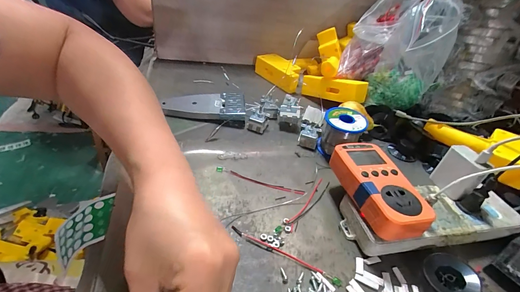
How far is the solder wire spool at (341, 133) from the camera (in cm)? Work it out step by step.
Edges: (317, 148), (365, 116)
Real size ≈ 9.3 cm
Size in pixels = sqrt((365 - 317)^2 + (148 - 116)^2) = 58 px
Focal length ≈ 260 px
Distance = focal length * real size / size in pixels = 260 * 9.3 / 58 = 41.7 cm
